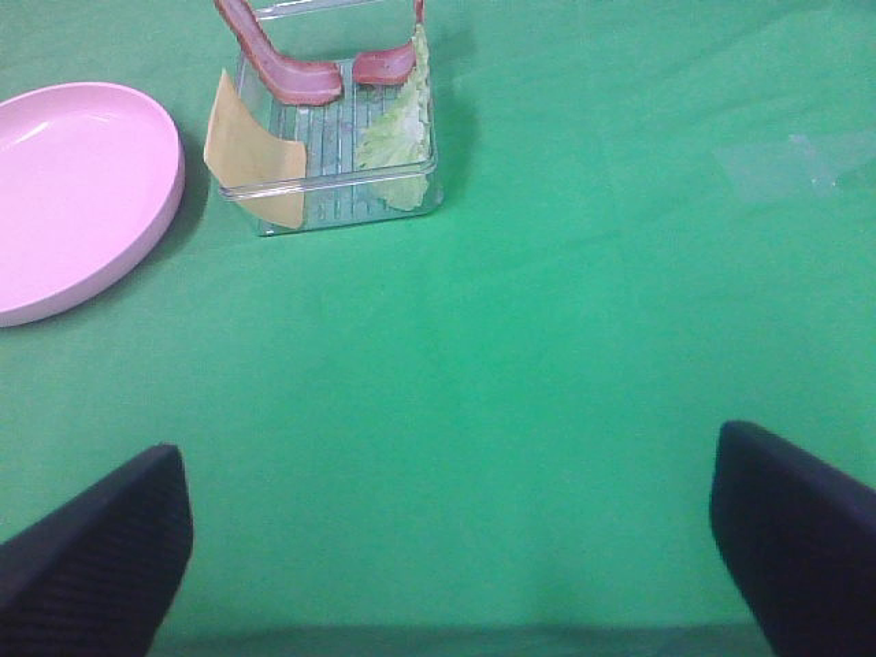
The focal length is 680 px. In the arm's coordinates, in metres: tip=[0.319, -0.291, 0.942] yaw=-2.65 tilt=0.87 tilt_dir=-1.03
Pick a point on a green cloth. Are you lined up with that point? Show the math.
Green cloth: at (442, 418)
Where the gripper would land if lowered straight down: (457, 605)
Error right in the image ≈ -0.005 m
Error up in the image ≈ 0.090 m
Image right, in the arm's axes = (cos(yaw), sin(yaw)) = (cos(-2.65), sin(-2.65)) = (-0.882, -0.472)
Image up, in the arm's axes = (-sin(yaw), cos(yaw)) = (0.472, -0.882)
Move = error right * image right + error up * image up = -0.005 * (-0.882, -0.472) + 0.090 * (0.472, -0.882) = (0.047, -0.077) m
Goal = tip + move = (0.319, -0.291) + (0.047, -0.077) = (0.366, -0.368) m
Distance to move = sqrt(0.047^2 + (-0.077)^2) = 0.090 m
Lined up (within 0.02 m)? 0.090 >= 0.02, so no
